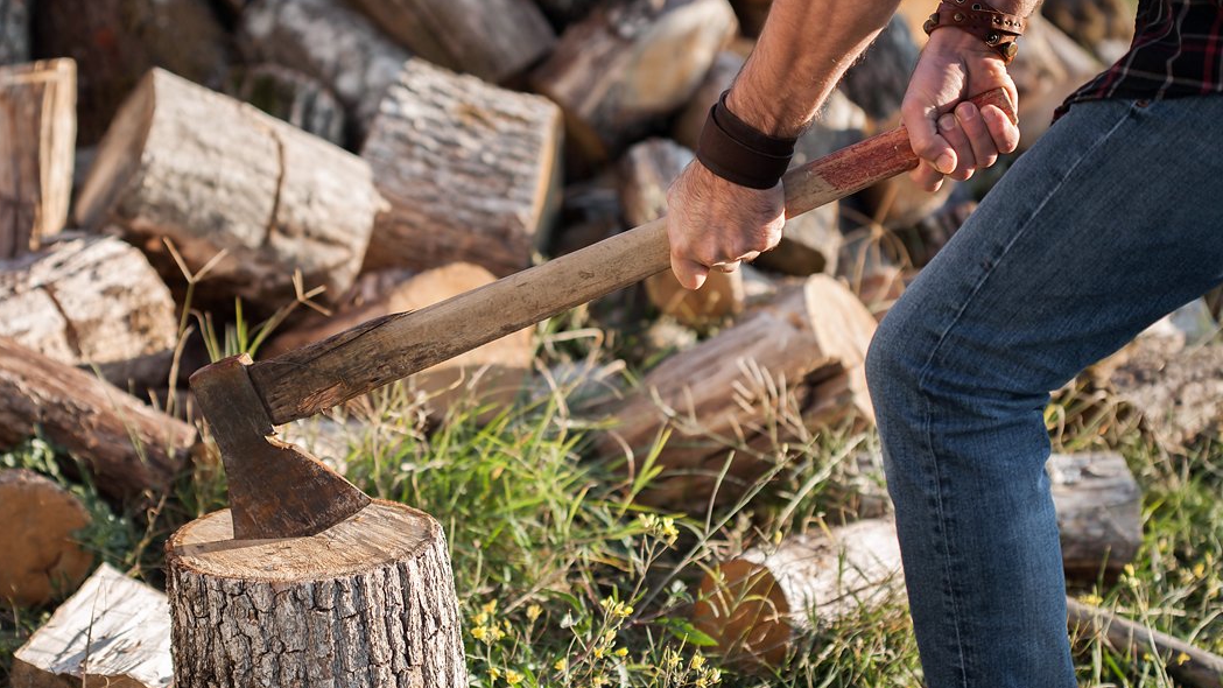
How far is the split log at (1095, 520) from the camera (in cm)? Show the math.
Opposite edges: (1097, 451), (1096, 572)
True size ≈ 30.0 cm
Size in pixels = √((1097 - 1096)² + (572 - 451)²) = 121 px
Focal length ≈ 1170 px
Distance = focal length · true size / size in pixels = 1170 · 30.0 / 121 = 290.1 cm
